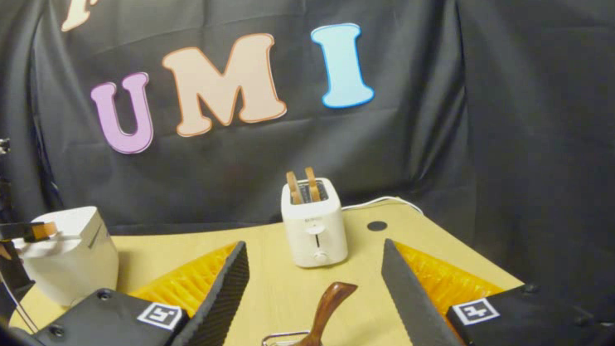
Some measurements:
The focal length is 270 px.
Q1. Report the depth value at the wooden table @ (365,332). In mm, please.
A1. 370 millimeters

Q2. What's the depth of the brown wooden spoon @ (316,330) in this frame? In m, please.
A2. 0.287 meters

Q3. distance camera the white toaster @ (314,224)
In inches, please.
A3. 20.7 inches

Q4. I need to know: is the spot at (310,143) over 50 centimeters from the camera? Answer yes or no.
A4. Yes

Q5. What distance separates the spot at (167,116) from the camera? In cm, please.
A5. 76.9 centimeters

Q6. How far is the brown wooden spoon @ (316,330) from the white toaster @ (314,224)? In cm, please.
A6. 26.4 centimeters

